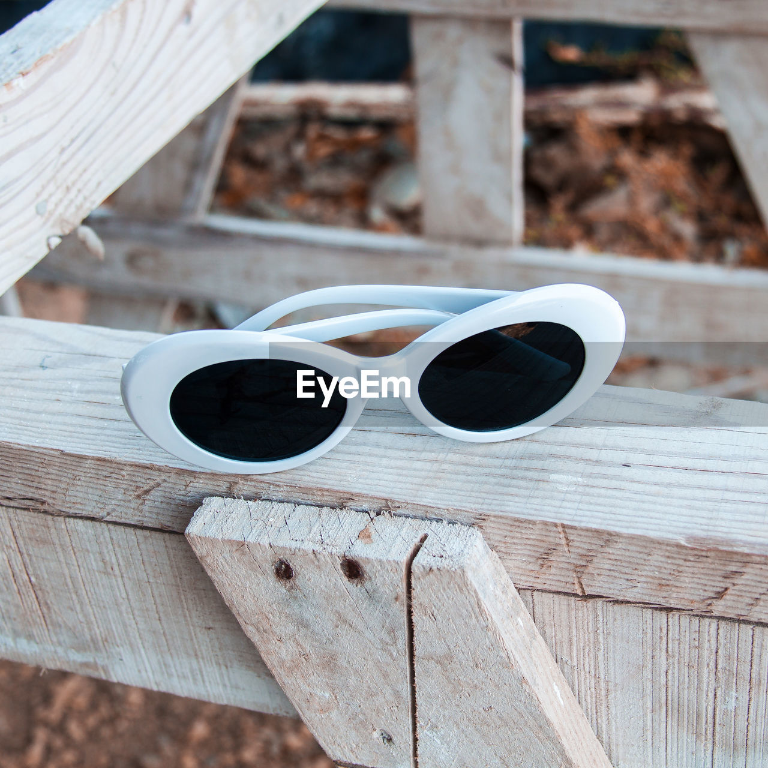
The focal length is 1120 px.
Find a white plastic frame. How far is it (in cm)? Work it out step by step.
Position in the image: (409, 360)
Edges: (121, 391), (620, 318)
Apparent size = √((620 - 121)² + (391 - 318)²) = 504 px
Actual size ≈ 14.2 cm
Depth = focal length × actual size / apparent size = 1120 × 14.2 / 504 = 31.6 cm
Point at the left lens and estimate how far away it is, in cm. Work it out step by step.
Position in the image: (254, 410)
Edges: (169, 404), (342, 416)
Apparent size = √((342 - 169)² + (416 - 404)²) = 173 px
Actual size ≈ 5.0 cm
Depth = focal length × actual size / apparent size = 1120 × 5.0 / 173 = 32.4 cm
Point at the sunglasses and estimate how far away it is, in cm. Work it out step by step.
Position in the image: (332, 388)
Edges: (125, 407), (620, 338)
Apparent size = √((620 - 125)² + (407 - 338)²) = 500 px
Actual size ≈ 14.3 cm
Depth = focal length × actual size / apparent size = 1120 × 14.3 / 500 = 32.0 cm
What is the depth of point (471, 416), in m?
0.327
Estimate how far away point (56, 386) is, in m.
0.349
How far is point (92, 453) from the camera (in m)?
0.323
